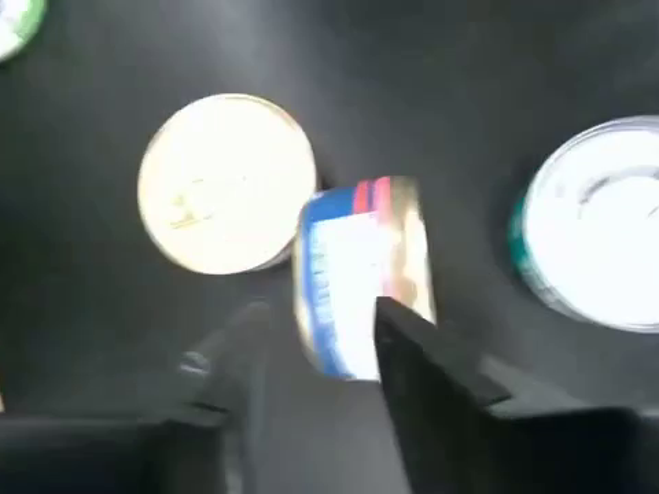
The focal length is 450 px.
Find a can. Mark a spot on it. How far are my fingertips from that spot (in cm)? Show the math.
Where the fingertips would meet: pixel (331, 323), depth ≈ 10.9 cm
Can: pixel (622, 227), depth ≈ 18.5 cm
Forward = object depth - fingertip depth = 18.5 - 10.9 = 7.6 cm
Right of the fingertips ≈ 13.0 cm
Down from the fingertips ≈ -2.7 cm
Straight-line distance = sqrt(forward^2 + right^2 + down^2) = sqrt(7.6^2 + 13.0^2 + (-2.7)^2) = 15.3 cm
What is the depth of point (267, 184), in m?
0.211
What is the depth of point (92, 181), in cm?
28.1
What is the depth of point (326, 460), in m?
0.225
